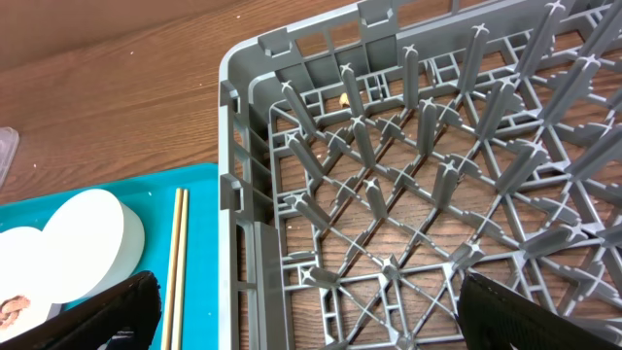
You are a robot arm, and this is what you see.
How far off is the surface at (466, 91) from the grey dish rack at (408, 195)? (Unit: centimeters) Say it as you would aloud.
twelve centimetres
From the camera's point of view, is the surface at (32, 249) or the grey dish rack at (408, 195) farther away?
the surface at (32, 249)
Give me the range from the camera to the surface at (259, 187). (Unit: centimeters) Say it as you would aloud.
thirty-one centimetres
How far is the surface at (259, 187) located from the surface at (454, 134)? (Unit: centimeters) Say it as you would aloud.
twenty centimetres
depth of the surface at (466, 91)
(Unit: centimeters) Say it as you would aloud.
thirty centimetres
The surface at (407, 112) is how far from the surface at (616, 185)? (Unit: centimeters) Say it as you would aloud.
seventeen centimetres
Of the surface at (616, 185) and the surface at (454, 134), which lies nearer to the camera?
the surface at (616, 185)
